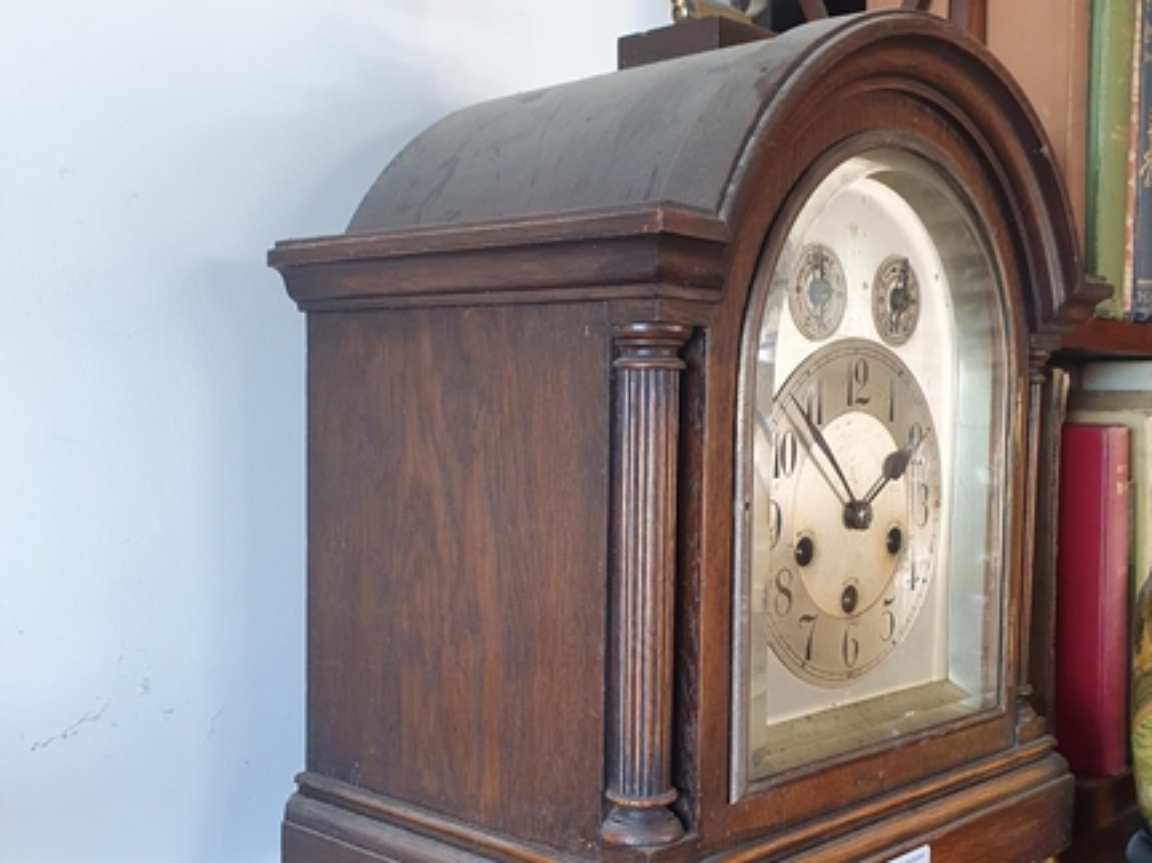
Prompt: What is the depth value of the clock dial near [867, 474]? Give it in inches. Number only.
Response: 33.3

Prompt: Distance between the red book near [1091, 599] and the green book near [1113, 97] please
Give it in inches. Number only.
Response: 9.7

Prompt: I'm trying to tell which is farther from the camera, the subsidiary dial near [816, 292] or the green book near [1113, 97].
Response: green book

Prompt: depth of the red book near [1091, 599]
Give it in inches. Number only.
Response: 43.3

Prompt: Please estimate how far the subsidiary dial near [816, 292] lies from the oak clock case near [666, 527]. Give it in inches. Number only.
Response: 4.9

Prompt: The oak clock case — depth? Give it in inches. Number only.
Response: 29.1

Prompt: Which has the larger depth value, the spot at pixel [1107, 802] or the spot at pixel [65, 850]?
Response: spot at pixel [1107, 802]

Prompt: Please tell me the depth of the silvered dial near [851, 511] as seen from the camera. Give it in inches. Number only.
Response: 32.9

